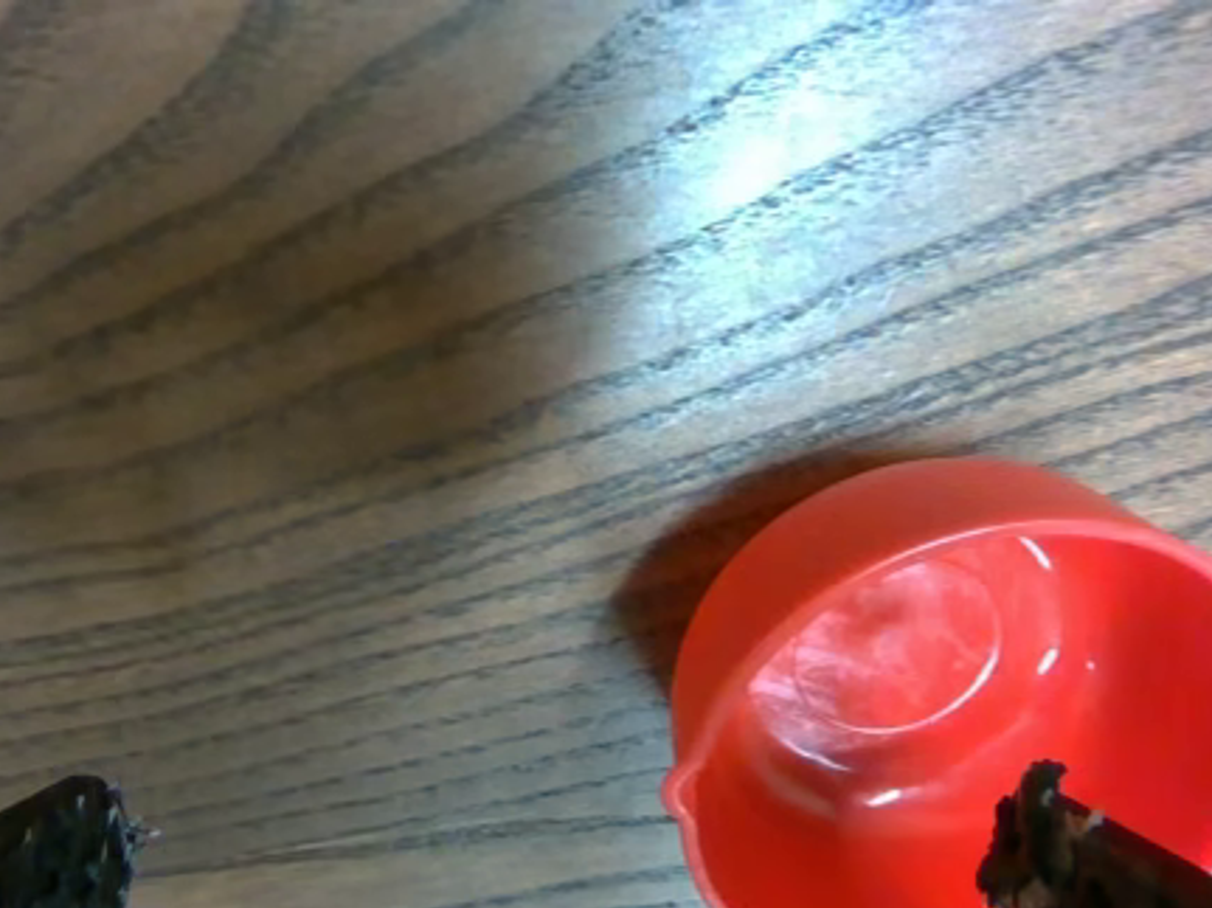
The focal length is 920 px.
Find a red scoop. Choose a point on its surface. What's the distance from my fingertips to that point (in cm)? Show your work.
Where the fingertips would meet: pixel (564, 831), depth ≈ 9.5 cm
Red scoop: pixel (980, 715), depth ≈ 12.4 cm
Ahead = object depth − fingertip depth = 12.4 − 9.5 = 2.9 cm
Right of the fingertips ≈ 5.6 cm
Down from the fingertips ≈ -0.5 cm
Total distance = √(ahead² + right² + down²) = √(2.9² + 5.6² + (-0.5)²) = 6.3 cm
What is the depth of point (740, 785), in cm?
11.8
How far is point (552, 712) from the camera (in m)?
0.13
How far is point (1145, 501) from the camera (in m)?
0.12
